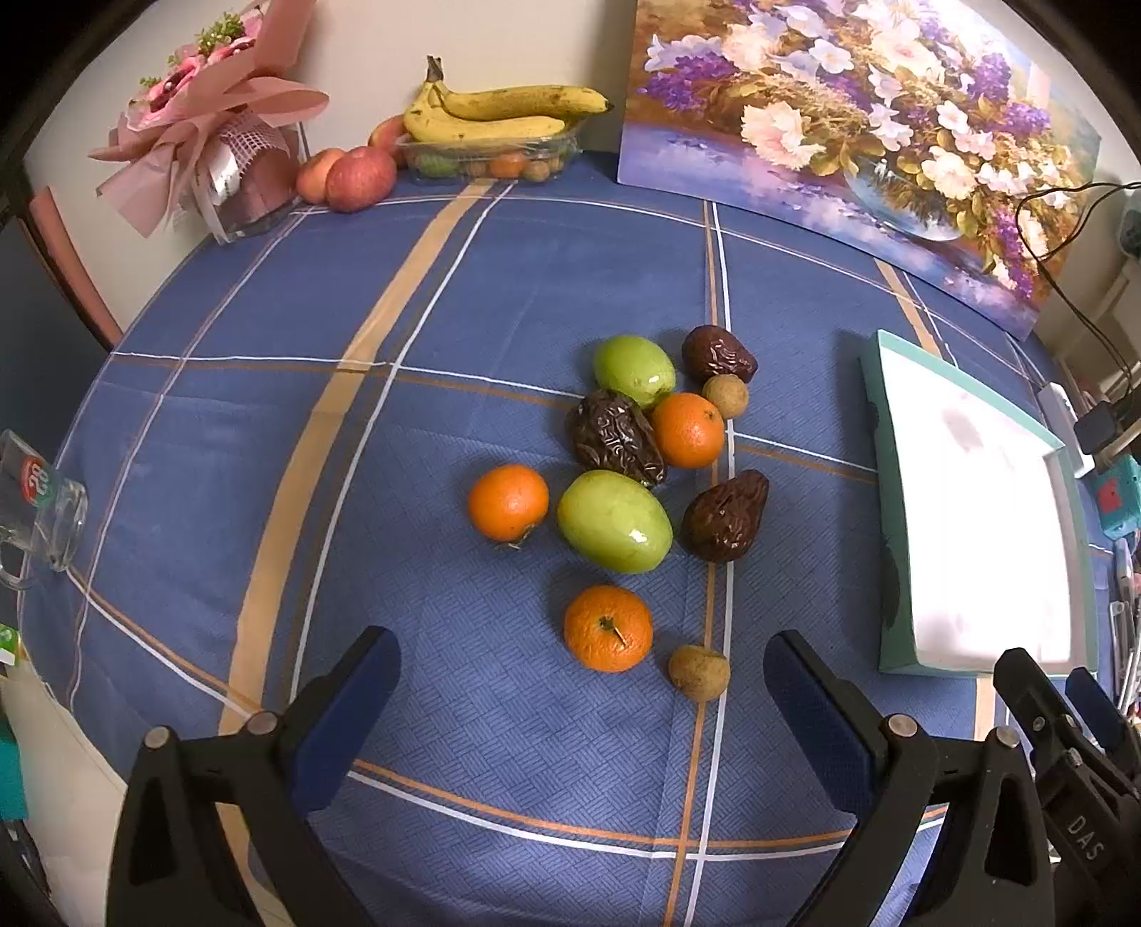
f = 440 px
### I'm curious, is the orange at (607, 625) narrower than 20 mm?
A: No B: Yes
A

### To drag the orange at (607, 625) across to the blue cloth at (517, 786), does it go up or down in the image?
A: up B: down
B

